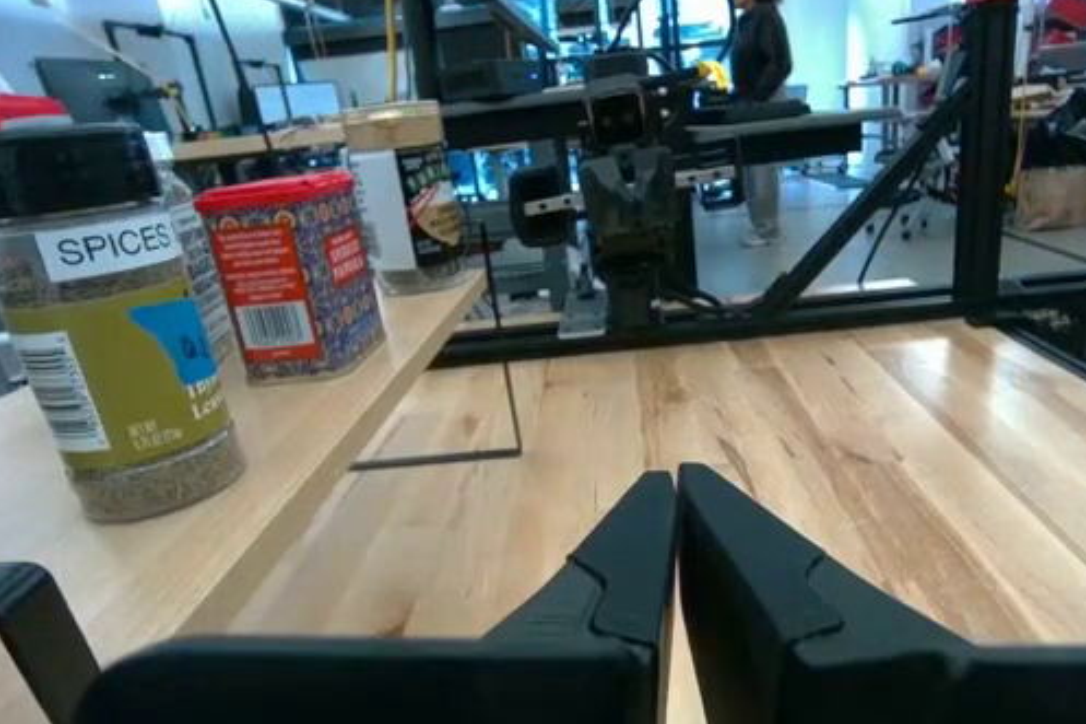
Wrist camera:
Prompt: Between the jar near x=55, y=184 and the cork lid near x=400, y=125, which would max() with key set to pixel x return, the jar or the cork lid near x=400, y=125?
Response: the cork lid

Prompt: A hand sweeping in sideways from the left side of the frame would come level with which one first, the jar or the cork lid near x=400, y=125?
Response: the jar

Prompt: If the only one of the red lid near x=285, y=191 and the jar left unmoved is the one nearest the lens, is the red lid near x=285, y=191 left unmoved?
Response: no

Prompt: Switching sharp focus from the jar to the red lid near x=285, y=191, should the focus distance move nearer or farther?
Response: farther

